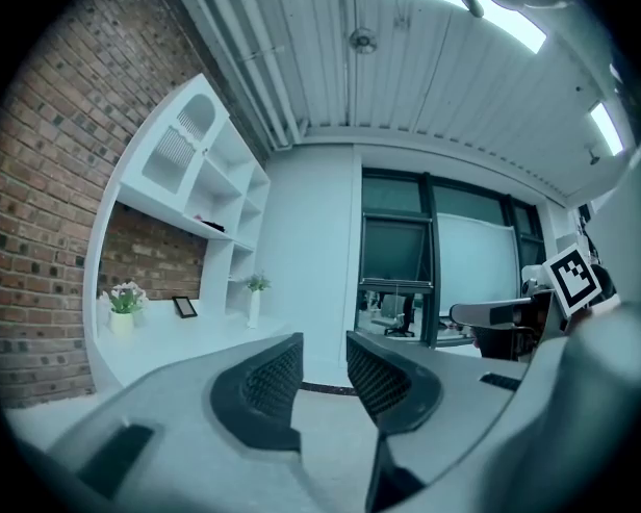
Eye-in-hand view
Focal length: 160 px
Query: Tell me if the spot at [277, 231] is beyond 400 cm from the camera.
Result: No.
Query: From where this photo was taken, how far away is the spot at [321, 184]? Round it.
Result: Approximately 160 cm.
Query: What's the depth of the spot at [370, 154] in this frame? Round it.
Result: Approximately 169 cm.
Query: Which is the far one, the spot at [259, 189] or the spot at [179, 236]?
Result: The spot at [259, 189].
